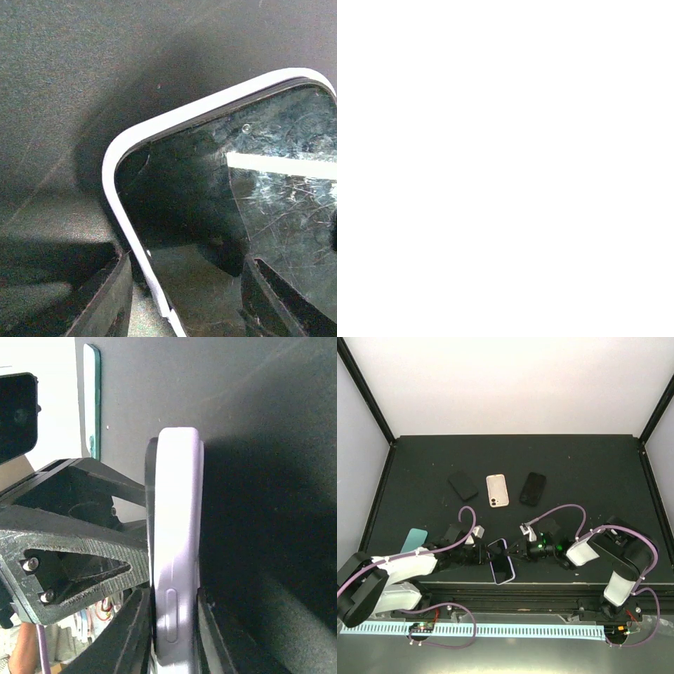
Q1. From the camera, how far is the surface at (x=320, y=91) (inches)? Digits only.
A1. 3.4

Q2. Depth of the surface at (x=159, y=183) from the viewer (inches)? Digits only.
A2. 3.3

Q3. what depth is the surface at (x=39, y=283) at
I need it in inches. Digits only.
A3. 3.3

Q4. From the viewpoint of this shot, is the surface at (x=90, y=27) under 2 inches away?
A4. No.

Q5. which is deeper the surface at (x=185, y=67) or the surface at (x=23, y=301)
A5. surface at (x=185, y=67)

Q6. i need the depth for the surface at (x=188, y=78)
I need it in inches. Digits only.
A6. 4.3

